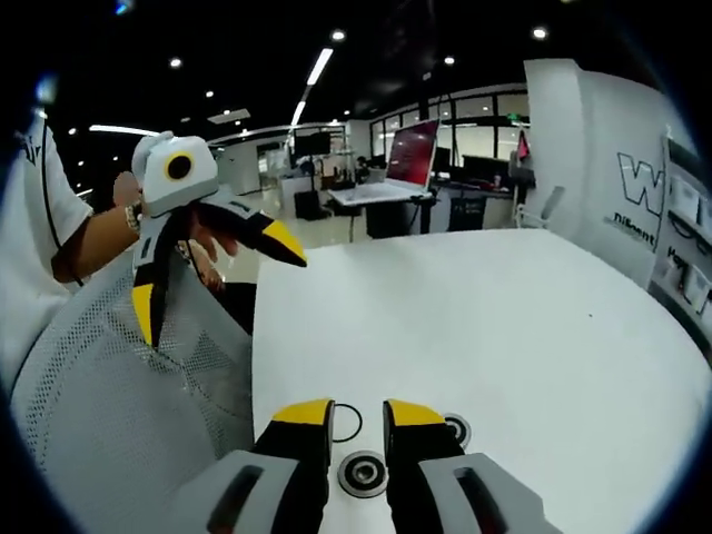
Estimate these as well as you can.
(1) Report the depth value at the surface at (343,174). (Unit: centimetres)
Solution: Close to 425.1 centimetres.
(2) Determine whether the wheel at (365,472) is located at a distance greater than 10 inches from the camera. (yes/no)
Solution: No
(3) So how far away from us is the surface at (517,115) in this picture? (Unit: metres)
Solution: Close to 2.023 metres.
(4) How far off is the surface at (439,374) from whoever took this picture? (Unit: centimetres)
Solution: 24.3 centimetres.
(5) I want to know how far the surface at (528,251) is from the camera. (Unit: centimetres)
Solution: Approximately 57.0 centimetres.
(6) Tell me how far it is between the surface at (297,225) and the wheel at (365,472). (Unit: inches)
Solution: Best guess: 136.5 inches.
